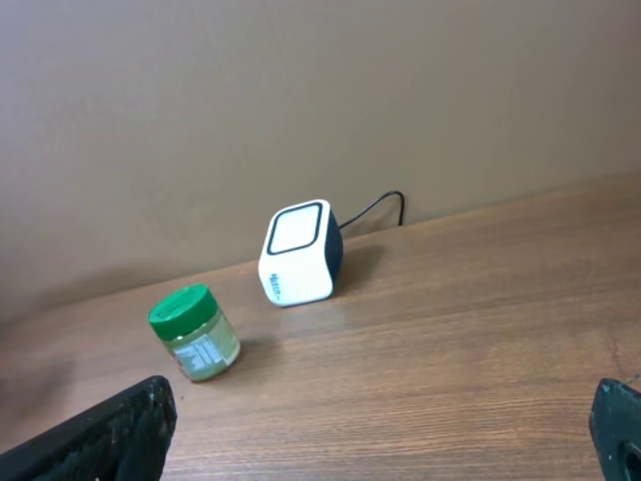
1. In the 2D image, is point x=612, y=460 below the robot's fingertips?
Yes.
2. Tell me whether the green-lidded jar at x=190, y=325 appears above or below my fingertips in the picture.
Above.
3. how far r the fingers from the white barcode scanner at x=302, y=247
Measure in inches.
~17.2 in.
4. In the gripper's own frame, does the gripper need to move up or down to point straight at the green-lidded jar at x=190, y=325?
Down.
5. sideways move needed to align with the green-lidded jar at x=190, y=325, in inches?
7.6 in left.
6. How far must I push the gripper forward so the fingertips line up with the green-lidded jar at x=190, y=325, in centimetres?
~28.1 cm.
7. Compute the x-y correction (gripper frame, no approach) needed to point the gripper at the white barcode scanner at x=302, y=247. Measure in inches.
3.9 in left, 6.1 in down.
